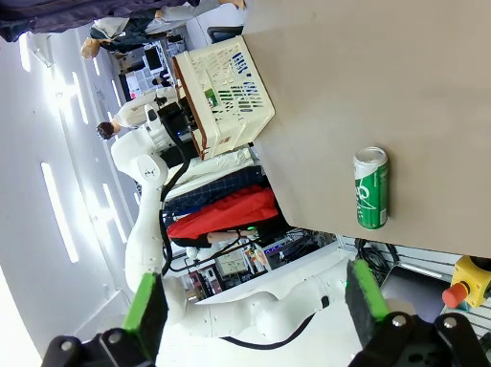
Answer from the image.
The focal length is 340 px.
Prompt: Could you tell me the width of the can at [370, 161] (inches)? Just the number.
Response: 2.0

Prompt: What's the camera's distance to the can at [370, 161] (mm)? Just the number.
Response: 487

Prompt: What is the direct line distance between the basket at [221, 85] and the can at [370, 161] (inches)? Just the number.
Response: 20.5

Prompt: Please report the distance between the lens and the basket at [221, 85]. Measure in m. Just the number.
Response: 0.881

